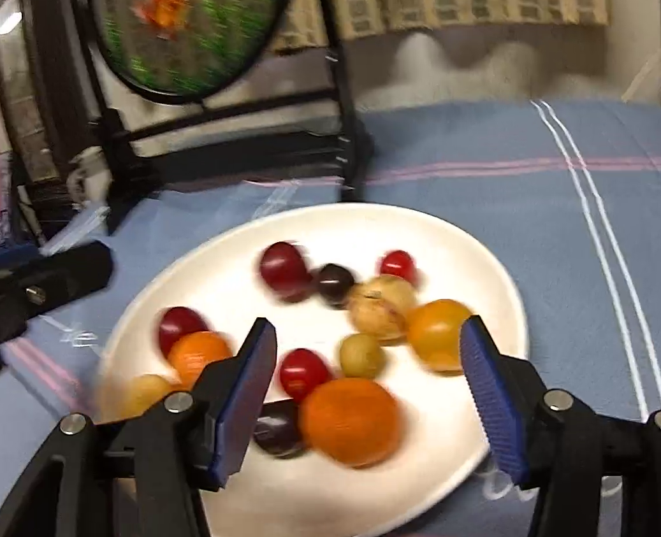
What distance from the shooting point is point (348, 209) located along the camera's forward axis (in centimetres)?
30.4

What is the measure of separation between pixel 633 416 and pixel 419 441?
0.350 ft

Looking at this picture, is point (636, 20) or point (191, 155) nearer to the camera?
point (191, 155)

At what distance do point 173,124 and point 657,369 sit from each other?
0.517 m

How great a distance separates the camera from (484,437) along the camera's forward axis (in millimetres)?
138

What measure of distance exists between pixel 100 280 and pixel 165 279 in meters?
0.164

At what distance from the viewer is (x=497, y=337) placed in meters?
0.185

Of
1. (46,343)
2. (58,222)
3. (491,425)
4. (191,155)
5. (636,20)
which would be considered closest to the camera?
(491,425)

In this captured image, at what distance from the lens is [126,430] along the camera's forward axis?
0.246 feet

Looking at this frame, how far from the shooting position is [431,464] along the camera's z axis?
6.01 inches

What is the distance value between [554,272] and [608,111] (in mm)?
319

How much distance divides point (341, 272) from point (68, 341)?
263 mm

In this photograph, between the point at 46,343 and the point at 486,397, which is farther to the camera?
the point at 46,343

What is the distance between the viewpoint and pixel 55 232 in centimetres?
154.7

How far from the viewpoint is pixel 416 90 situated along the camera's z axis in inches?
36.99

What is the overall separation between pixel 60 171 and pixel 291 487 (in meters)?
1.642

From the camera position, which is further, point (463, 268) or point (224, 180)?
point (224, 180)

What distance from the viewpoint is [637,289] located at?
0.619 feet

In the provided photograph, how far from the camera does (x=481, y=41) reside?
2.611 ft

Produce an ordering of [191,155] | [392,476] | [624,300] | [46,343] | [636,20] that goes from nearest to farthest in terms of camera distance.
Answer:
[392,476]
[624,300]
[46,343]
[191,155]
[636,20]

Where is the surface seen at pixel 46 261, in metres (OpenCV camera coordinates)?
(-0.095, 0.001, 0.106)

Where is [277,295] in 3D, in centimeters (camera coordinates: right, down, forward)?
(-3.7, 1.9, 27.1)

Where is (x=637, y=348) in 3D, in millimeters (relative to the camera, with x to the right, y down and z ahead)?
(164, 49, 162)
